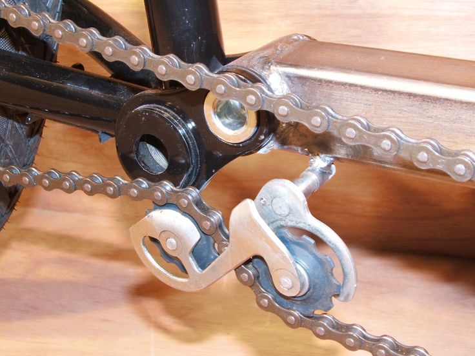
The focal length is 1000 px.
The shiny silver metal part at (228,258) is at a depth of 16.1 in.
